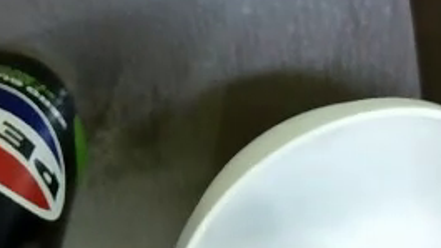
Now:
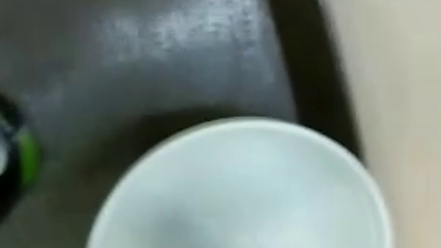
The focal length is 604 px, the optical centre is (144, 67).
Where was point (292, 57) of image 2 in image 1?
[422, 13]
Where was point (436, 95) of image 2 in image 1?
out of view
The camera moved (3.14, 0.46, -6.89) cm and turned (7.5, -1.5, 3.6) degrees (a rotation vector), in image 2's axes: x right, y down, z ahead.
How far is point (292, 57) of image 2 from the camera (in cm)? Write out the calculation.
Match in image 1: (422, 13)
Lens distortion: too large to triangulate
Depth by eye ≈ 24.5 cm
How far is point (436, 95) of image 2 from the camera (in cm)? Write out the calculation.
Match in image 1: out of view, so can't triangulate
Depth by eye ≈ 25.2 cm
